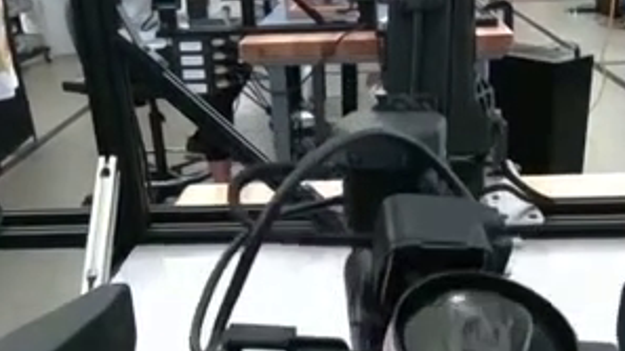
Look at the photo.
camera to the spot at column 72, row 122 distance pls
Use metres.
4.460 metres.

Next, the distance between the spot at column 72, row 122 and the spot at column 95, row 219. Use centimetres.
399.8 centimetres.

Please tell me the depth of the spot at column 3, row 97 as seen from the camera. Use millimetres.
3980 millimetres.

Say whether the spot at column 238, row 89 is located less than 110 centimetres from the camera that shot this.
No.

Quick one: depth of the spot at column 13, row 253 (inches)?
32.9 inches.

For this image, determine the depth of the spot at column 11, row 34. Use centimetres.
450.3 centimetres.

